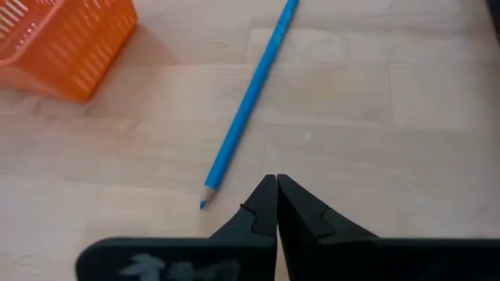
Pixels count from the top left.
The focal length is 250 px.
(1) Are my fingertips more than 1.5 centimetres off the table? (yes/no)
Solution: Yes
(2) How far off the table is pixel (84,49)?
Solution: Roughly 3.1 centimetres
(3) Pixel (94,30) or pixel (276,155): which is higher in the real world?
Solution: Pixel (94,30)
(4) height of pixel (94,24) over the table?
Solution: Roughly 3.7 centimetres
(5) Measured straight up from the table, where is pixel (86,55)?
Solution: Roughly 2.8 centimetres
